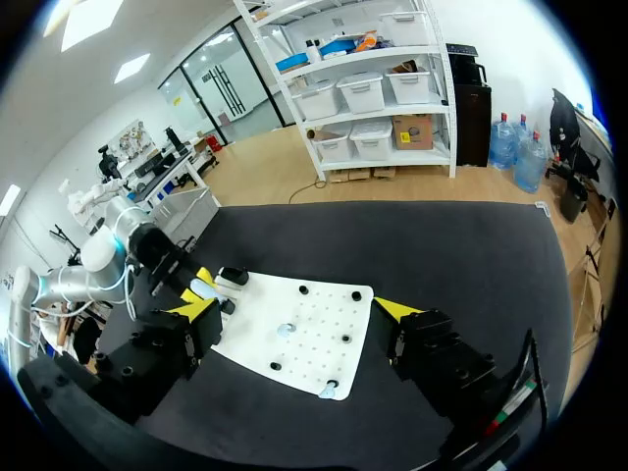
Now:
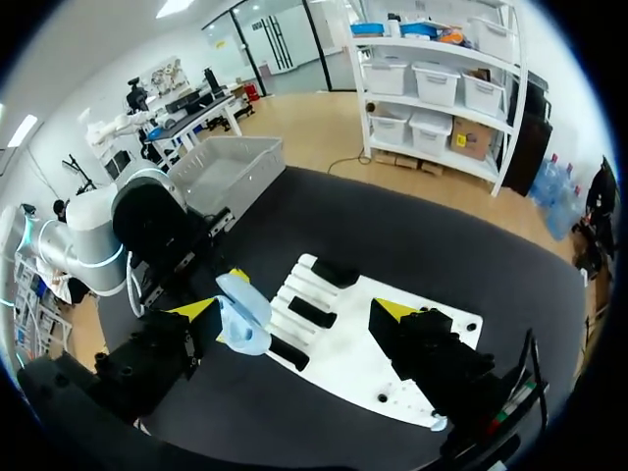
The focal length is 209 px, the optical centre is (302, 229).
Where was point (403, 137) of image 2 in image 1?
[350, 152]
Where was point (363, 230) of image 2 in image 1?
[264, 241]
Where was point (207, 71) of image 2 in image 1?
[168, 130]
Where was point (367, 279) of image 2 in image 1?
[261, 275]
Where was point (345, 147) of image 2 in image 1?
[303, 177]
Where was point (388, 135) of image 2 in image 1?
[335, 155]
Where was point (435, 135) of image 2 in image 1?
[376, 141]
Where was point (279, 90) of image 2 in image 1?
[240, 136]
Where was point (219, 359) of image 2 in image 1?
hidden
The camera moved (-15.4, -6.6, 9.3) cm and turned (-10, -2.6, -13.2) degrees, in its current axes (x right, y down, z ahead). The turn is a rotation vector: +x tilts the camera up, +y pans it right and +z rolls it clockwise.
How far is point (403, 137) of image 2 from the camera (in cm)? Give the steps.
In image 1: (350, 152)
Lens distortion: too large to triangulate
Estimated depth: about 132.9 cm
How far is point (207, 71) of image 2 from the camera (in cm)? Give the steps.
In image 1: (168, 130)
Lens distortion: too large to triangulate
Estimated depth: about 239.2 cm
